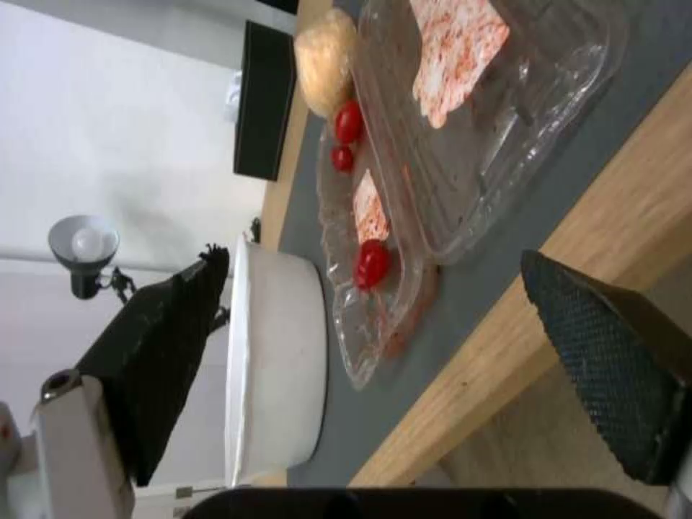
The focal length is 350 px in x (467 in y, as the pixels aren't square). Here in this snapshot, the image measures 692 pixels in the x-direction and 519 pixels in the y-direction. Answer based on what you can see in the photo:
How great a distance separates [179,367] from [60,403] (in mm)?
29

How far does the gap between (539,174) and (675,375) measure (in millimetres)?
97

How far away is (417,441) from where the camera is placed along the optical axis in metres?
0.23

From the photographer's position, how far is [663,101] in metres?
0.11

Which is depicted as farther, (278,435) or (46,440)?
(278,435)

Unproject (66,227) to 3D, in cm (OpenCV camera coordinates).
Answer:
(-61.1, -4.6, 76.2)

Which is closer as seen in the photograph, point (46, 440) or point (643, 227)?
point (46, 440)

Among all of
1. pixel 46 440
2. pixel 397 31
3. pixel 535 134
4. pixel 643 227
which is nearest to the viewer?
pixel 46 440

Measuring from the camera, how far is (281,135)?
0.72 m

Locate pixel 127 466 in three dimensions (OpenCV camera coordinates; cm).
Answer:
(-4.8, 3.5, 7.7)

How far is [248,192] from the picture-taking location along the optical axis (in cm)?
96.1

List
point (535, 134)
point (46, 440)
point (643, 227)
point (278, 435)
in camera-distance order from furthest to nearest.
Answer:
point (278, 435) > point (535, 134) > point (643, 227) > point (46, 440)

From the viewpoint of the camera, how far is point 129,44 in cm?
68.4

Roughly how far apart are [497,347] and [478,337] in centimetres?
1.3

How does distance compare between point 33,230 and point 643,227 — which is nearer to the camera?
point 643,227

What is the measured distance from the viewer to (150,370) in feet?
0.27

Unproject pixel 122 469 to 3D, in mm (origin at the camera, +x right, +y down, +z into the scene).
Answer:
(-47, 34, 74)

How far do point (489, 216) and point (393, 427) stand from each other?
146 mm

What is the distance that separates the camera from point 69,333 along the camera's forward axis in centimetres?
107.8

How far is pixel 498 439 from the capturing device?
1.17 metres

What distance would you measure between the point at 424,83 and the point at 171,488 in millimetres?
1157

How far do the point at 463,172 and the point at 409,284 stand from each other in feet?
0.18

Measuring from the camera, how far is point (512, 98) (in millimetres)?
160
